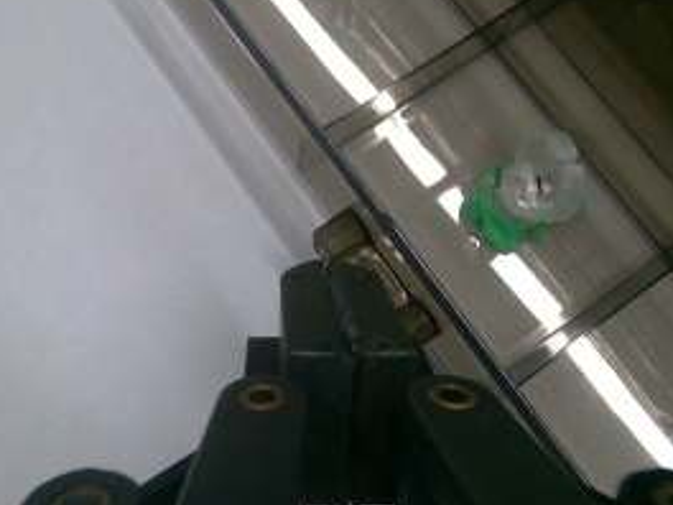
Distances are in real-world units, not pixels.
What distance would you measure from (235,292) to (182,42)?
0.237 ft

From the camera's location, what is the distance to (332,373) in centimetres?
7.3

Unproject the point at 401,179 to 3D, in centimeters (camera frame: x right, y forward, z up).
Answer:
(1.7, 15.0, 1.9)

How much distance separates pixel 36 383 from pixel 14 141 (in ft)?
0.210

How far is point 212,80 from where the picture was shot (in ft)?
0.493

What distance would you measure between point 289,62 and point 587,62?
0.083 metres

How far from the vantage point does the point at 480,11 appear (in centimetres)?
16.6

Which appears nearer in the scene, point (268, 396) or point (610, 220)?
point (268, 396)

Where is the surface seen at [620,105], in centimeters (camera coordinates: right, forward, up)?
(7.8, 16.3, 4.0)

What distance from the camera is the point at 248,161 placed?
0.146 metres

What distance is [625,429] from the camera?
0.142 m

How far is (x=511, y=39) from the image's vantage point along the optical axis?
0.164 meters

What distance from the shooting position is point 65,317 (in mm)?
130

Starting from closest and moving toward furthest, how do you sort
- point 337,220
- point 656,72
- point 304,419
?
point 304,419 < point 337,220 < point 656,72

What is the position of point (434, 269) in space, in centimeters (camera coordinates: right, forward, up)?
(2.5, 14.6, -0.4)

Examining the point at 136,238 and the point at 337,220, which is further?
the point at 136,238

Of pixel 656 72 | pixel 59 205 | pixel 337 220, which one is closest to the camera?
pixel 337 220

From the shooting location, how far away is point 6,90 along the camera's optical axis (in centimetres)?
14.2

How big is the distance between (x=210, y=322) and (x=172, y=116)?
0.187ft

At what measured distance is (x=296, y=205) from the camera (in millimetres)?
145

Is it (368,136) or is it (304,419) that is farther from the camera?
(368,136)

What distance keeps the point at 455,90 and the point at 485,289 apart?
5.6 cm

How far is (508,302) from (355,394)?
0.083m
